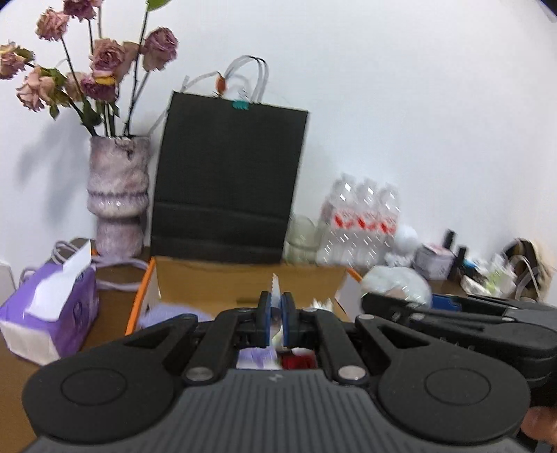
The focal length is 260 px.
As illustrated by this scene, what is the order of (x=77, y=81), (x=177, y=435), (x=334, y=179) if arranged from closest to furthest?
1. (x=177, y=435)
2. (x=77, y=81)
3. (x=334, y=179)

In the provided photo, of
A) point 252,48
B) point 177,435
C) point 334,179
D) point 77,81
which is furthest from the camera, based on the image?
point 334,179

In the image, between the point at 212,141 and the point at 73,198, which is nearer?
the point at 212,141

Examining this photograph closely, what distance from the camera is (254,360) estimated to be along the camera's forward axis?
0.24m

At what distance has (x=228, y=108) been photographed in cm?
42.0

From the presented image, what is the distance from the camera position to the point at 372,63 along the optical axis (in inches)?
20.01

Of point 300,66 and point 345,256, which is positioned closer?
point 300,66

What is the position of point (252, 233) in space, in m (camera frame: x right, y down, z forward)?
(-0.045, -0.002, 0.484)

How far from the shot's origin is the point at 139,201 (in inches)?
17.46

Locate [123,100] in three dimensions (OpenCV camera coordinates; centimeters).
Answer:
(-33.9, -29.5, 44.8)

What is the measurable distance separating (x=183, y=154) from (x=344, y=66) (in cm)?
41.8

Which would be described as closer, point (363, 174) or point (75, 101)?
point (75, 101)

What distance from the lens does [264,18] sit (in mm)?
435

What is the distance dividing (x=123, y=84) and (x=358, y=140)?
56.3 centimetres

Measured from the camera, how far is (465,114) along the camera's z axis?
592 mm

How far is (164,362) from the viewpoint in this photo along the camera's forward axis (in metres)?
0.06

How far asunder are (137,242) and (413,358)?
53.2 cm

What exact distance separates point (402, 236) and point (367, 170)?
19.1 centimetres

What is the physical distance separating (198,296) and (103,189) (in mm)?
259

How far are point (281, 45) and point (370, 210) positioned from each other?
43.3cm

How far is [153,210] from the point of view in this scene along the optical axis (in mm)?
435

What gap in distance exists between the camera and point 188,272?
0.38 meters

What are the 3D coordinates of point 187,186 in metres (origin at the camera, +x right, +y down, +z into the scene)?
(-0.159, -0.084, 0.439)
